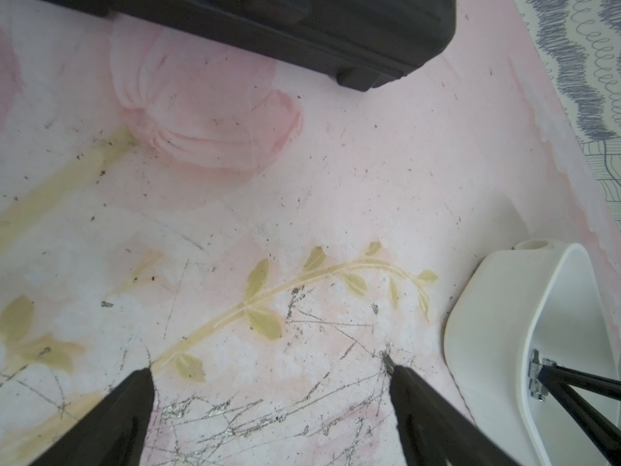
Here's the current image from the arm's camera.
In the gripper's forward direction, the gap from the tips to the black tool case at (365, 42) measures eleven centimetres.
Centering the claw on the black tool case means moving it five centimetres to the right and eleven centimetres up.
